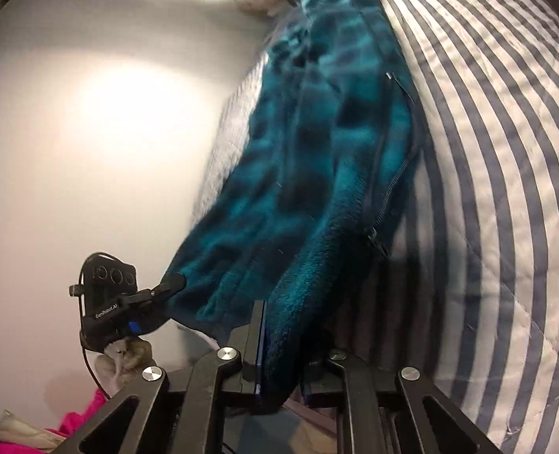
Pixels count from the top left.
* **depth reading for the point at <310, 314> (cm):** 9
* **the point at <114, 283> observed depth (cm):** 25
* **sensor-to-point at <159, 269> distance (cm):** 60
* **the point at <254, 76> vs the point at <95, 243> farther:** point at <254, 76>
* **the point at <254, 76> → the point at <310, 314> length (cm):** 69
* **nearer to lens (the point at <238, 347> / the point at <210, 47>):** point at <238, 347>
